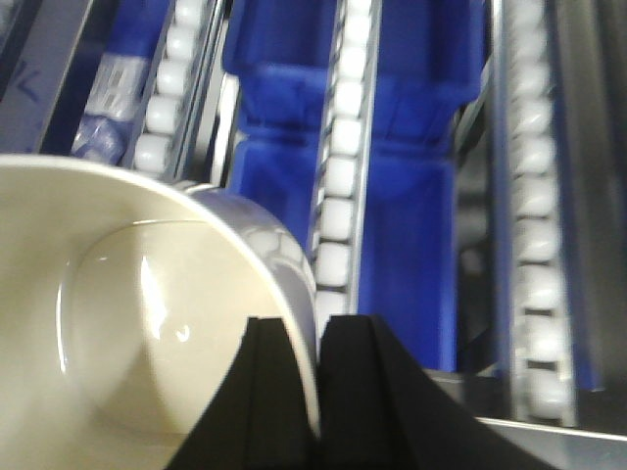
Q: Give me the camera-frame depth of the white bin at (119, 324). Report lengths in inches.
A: Maybe 6.8 in.
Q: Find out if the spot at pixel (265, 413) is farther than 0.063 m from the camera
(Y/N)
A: Y
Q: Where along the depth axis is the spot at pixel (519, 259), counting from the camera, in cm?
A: Approximately 36.8 cm.
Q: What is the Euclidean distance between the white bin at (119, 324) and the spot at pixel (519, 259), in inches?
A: About 11.7 in apart.
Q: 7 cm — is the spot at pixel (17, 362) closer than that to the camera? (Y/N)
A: N
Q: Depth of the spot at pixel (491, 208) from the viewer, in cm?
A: About 41.8 cm from the camera.
